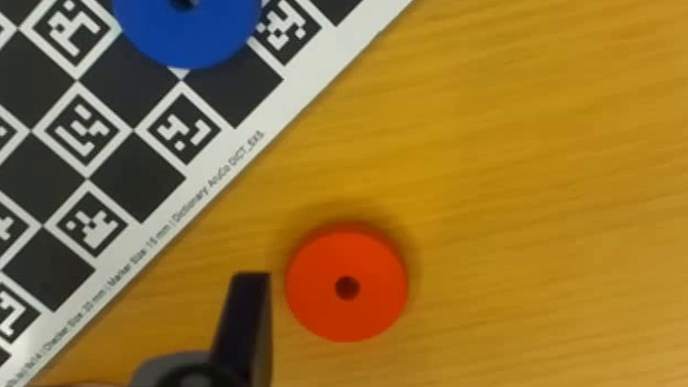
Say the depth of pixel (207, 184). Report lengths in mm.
234 millimetres.
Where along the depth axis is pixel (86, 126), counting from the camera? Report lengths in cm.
22.7 centimetres.
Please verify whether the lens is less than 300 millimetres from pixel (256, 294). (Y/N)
Y.
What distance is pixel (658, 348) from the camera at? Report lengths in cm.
25.7 centimetres.
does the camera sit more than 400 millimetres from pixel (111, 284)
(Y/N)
N.
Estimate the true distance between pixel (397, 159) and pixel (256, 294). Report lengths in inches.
4.1 inches.
